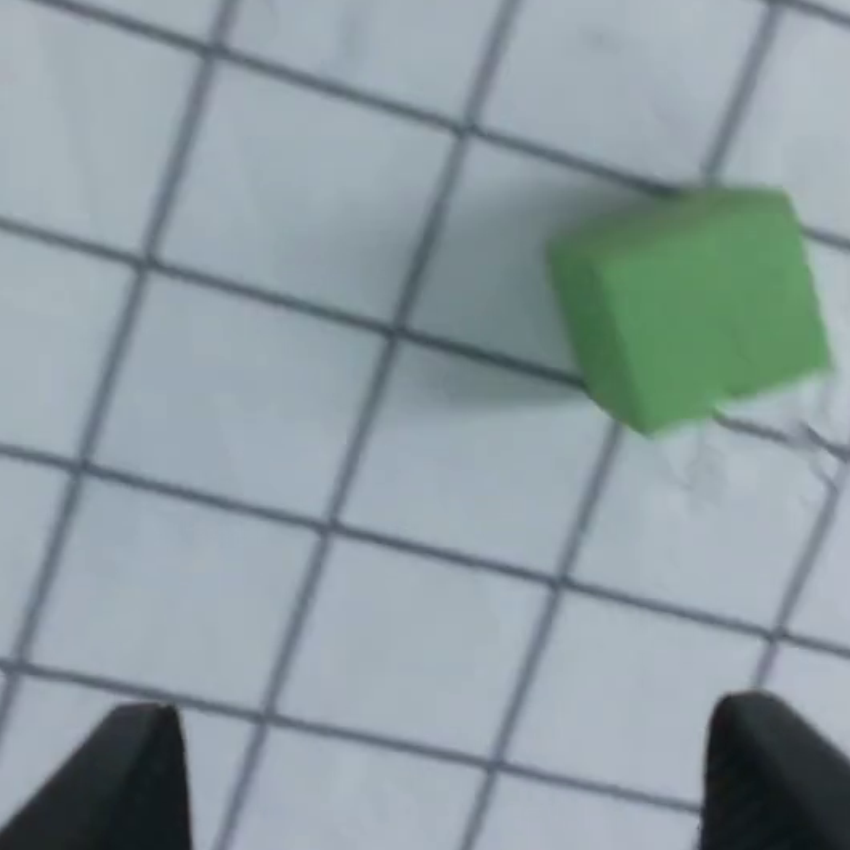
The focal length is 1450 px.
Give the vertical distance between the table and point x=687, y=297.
around 3.7 centimetres
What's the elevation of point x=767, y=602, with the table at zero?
around 0.0 centimetres
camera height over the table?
around 26.9 centimetres
